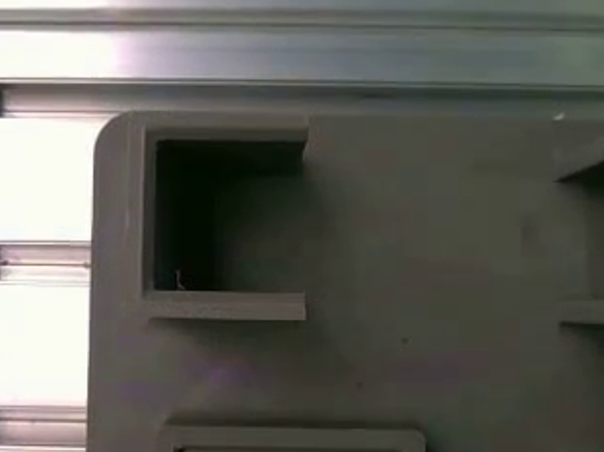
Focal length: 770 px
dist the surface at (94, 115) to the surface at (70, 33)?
21 mm
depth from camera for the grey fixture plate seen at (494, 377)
180 mm
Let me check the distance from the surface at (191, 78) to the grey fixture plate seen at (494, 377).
101 mm
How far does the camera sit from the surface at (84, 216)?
183 mm
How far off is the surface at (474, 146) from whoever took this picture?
184 mm
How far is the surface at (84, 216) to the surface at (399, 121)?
78 mm
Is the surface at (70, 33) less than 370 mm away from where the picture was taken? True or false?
true
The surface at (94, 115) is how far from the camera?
188 mm
